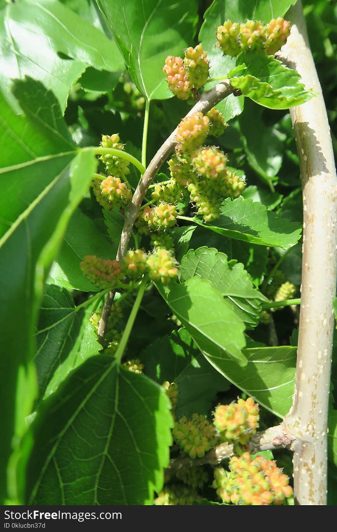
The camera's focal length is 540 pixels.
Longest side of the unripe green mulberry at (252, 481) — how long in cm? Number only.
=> 2.1
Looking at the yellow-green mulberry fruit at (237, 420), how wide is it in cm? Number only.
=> 1.1
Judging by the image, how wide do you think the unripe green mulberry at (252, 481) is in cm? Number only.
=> 1.3
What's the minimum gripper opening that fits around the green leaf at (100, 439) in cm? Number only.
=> 4.4
